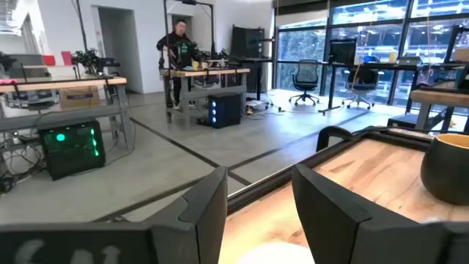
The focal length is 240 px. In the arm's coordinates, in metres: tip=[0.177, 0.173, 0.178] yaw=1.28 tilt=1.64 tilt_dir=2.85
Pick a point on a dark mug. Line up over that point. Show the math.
Dark mug: at (447, 169)
Where the gripper would land: below the picture
Offset right in the picture ≈ 0.345 m
Offset up in the picture ≈ 0.265 m
Picture right, in the arm's axes = (cos(yaw), sin(yaw)) = (cos(1.28), sin(1.28)) = (0.287, 0.958)
Picture up, in the arm's axes = (-sin(yaw), cos(yaw)) = (-0.958, 0.287)
Move = offset right × picture right + offset up × picture up = 0.345 × (0.287, 0.958) + 0.265 × (-0.958, 0.287) = (-0.155, 0.407) m
Goal = tip + move = (0.177, 0.173) + (-0.155, 0.407) = (0.022, 0.580) m
Distance to move = √((-0.155)² + 0.407²) = 0.436 m
Lined up already (within 0.02 m)? 0.436 ≥ 0.02, so no
